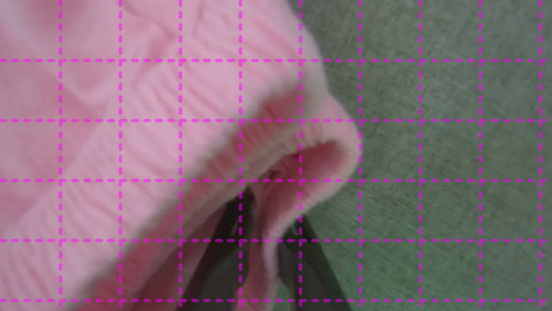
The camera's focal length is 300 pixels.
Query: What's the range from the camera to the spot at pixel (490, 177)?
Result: 9.3 cm
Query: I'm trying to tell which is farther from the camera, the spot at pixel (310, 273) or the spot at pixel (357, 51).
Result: The spot at pixel (357, 51)
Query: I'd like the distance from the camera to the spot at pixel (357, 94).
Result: 9.1 cm
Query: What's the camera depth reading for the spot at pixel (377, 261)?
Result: 9.7 cm
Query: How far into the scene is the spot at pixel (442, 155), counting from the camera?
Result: 9.3 cm
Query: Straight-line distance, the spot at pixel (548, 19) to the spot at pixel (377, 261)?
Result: 8.9 cm
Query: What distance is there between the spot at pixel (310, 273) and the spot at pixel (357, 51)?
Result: 6.2 cm
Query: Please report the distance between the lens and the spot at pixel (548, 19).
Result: 9.0 cm
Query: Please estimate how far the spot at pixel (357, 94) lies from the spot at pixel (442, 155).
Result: 3.2 cm
